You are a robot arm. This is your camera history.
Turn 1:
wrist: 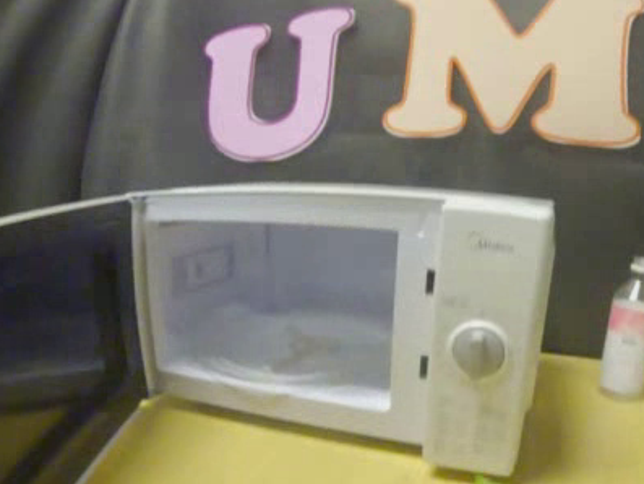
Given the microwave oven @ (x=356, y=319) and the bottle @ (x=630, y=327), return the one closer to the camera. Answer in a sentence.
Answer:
Comparing the microwave oven @ (x=356, y=319) and the bottle @ (x=630, y=327), the smaller distance from the camera belongs to the bottle.
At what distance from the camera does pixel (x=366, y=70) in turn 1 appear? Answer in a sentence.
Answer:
Pixel (x=366, y=70) in turn 1 sits 757 mm from the camera.
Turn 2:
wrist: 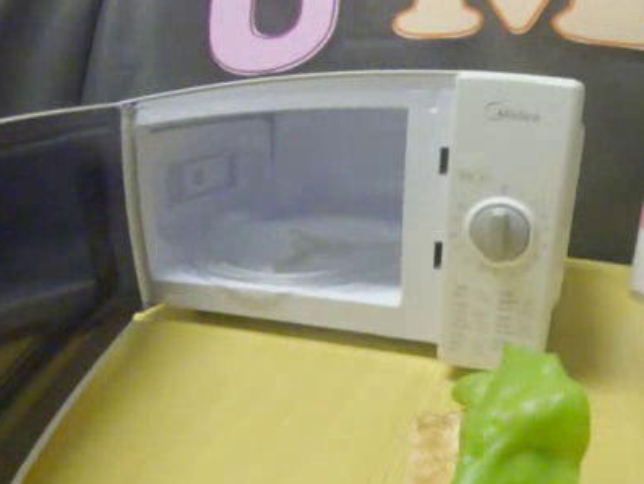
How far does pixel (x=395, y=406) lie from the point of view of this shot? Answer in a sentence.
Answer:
Pixel (x=395, y=406) lies at roughly 340 mm from the camera.
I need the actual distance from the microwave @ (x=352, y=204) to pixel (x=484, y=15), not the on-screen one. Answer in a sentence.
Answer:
The microwave @ (x=352, y=204) and pixel (x=484, y=15) are 405 mm apart.
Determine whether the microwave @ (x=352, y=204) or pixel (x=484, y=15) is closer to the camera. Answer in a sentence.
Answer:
Of the microwave @ (x=352, y=204) and pixel (x=484, y=15), the one in front from the camera's view is the microwave @ (x=352, y=204).
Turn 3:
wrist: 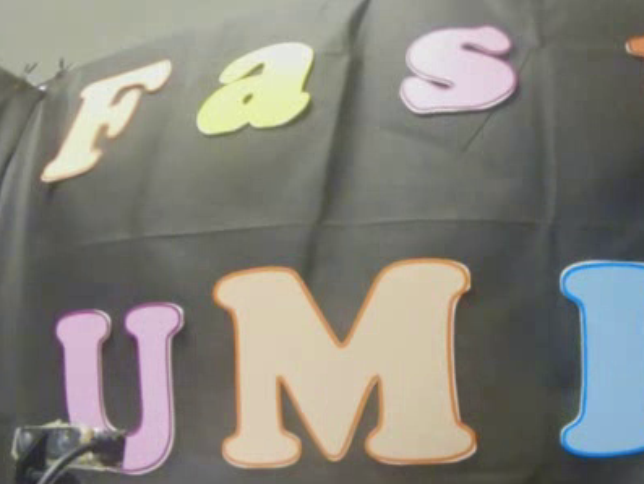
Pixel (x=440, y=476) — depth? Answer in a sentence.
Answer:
The camera depth at pixel (x=440, y=476) is 596 mm.
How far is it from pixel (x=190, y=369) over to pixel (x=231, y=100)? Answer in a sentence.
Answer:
A string stretched from pixel (x=190, y=369) to pixel (x=231, y=100) would measure 536 mm.
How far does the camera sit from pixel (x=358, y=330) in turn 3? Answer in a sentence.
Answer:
The distance from the camera to pixel (x=358, y=330) in turn 3 is 694 mm.
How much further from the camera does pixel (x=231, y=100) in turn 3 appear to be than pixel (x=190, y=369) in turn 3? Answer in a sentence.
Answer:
Pixel (x=231, y=100) in turn 3 is farther from the camera than pixel (x=190, y=369) in turn 3 by 179 mm.
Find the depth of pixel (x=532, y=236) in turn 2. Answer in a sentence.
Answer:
From where the picture was taken, pixel (x=532, y=236) in turn 2 is about 315 mm away.
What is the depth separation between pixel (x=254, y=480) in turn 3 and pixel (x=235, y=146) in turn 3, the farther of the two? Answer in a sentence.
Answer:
The front-to-back separation from pixel (x=254, y=480) in turn 3 back to pixel (x=235, y=146) in turn 3 is 210 mm.
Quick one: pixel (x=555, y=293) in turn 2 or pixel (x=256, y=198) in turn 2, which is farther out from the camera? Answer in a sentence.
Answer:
Of the two, pixel (x=256, y=198) in turn 2 and pixel (x=555, y=293) in turn 2, the farther is pixel (x=256, y=198) in turn 2.
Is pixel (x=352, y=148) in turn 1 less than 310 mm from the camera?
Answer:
No
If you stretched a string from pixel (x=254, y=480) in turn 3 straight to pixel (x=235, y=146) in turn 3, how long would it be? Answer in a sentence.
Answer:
Pixel (x=254, y=480) in turn 3 and pixel (x=235, y=146) in turn 3 are 595 mm apart.
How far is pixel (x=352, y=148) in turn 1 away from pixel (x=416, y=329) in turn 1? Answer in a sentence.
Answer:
Going straight from pixel (x=352, y=148) in turn 1 to pixel (x=416, y=329) in turn 1 covers 438 mm.
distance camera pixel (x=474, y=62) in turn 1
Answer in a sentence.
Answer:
Measured from the camera, pixel (x=474, y=62) in turn 1 is 687 mm away.
